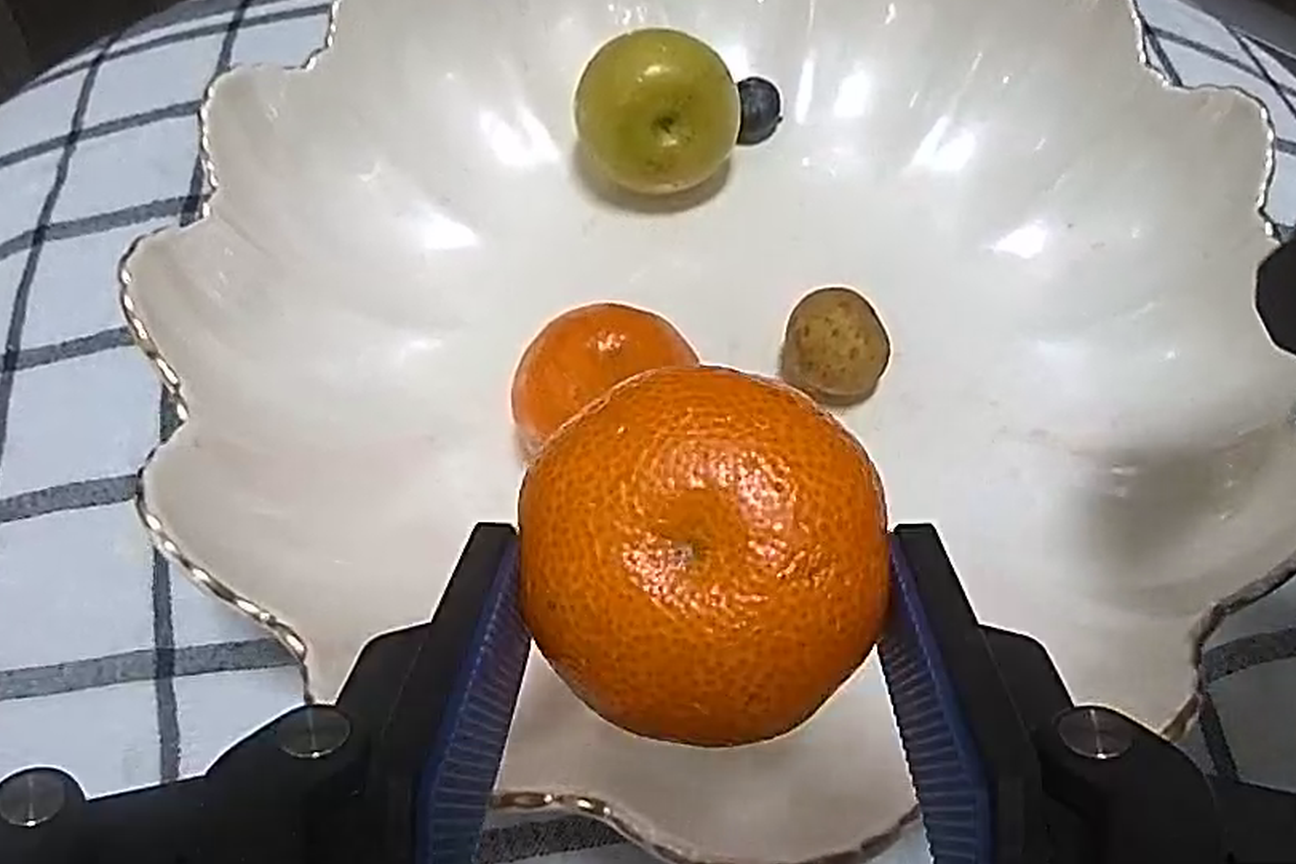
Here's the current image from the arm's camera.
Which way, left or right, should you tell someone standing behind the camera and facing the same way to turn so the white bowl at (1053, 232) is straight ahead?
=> right
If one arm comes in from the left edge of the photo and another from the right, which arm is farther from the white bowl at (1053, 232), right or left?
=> left
